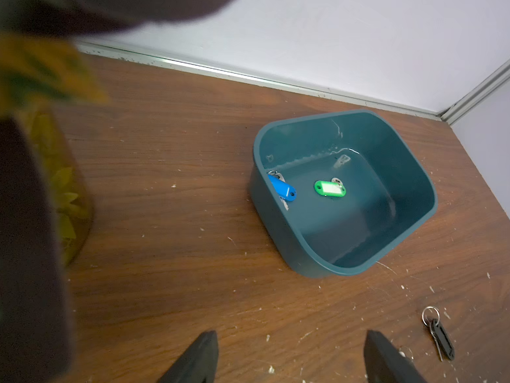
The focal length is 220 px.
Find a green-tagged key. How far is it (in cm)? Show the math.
Location: (329, 189)
Endpoints: (314, 187), (345, 190)
Apparent size = √((345 − 314)² + (190 − 187)²) = 31 px
Real size ≈ 4.7 cm
Distance = focal length × real size / apparent size = 220 × 4.7 / 31 = 33.4 cm
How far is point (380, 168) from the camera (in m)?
0.362
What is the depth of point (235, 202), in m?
0.252
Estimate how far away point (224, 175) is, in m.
0.263
